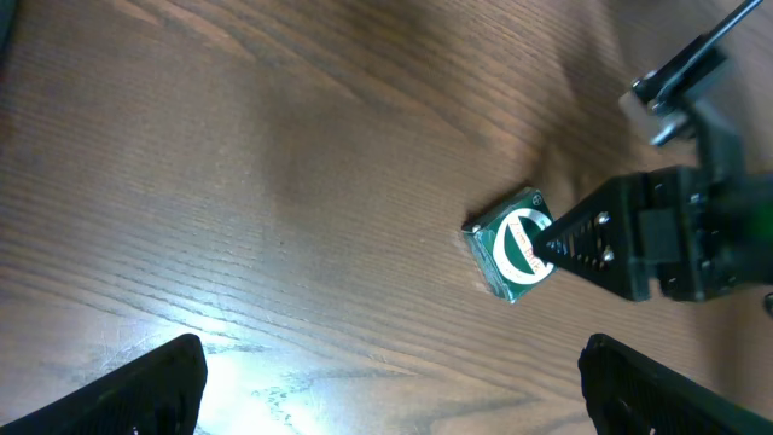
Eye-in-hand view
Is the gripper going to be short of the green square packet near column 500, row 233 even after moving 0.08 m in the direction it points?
yes
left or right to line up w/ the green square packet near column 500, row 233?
right
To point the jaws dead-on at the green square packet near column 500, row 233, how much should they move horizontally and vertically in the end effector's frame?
right: 0.080 m, then down: 0.061 m
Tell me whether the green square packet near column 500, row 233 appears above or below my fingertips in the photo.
above
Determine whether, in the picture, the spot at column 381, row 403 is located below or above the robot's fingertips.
below
